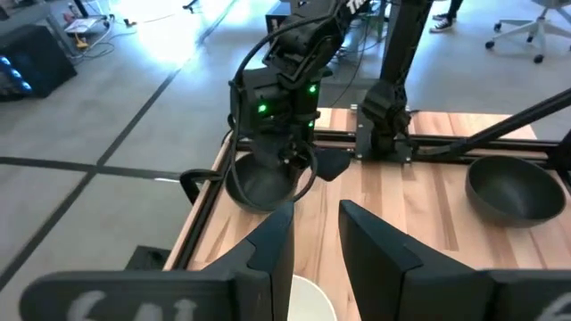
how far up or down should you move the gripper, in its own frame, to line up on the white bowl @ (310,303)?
Down: 0.287 m.
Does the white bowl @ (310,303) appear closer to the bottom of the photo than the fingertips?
Yes.
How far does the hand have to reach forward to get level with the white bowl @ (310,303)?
Around 0.236 m.
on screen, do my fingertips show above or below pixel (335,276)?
Above.
